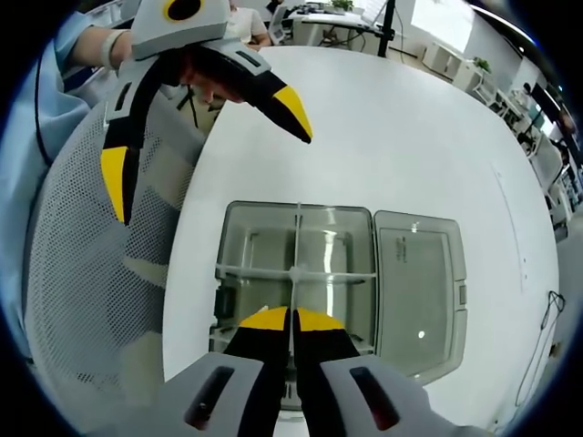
(1) Depth reading at the spot at (361, 236)?
[1] 15.6 cm
[2] 23.7 cm
Solution: 1
(2) Are the camera and the spot at (329, 241) separated by more than 27 cm?
[1] Yes
[2] No
Solution: 2
(3) At what distance from the camera does the spot at (336, 313) appear?
[1] 15.5 cm
[2] 120.3 cm
[3] 30.6 cm
[4] 60.7 cm
Solution: 1
(4) Depth to the spot at (345, 84), please.
[1] 57.9 cm
[2] 30.4 cm
Solution: 2
(5) Report the depth value at the spot at (224, 156).
[1] 37.4 cm
[2] 22.8 cm
Solution: 2
